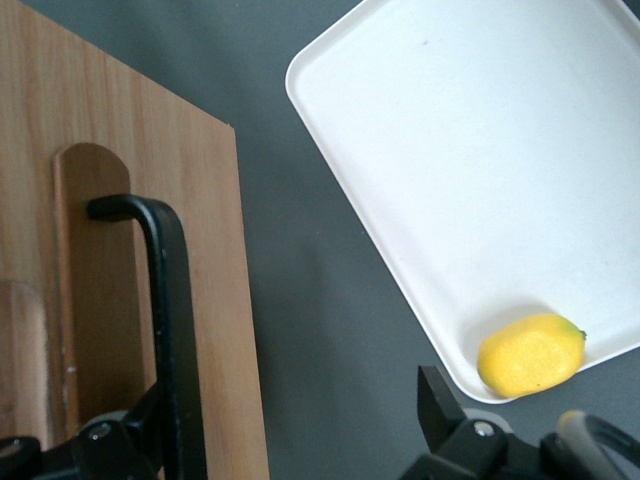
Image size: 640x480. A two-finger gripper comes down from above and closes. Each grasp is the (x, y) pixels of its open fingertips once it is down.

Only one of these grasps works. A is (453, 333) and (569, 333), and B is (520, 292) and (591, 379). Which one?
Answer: B

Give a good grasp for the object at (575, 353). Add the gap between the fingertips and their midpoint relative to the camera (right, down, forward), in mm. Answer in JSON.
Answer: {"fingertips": [[469, 348], [588, 353]], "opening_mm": 89, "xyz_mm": [167, 92, 318]}

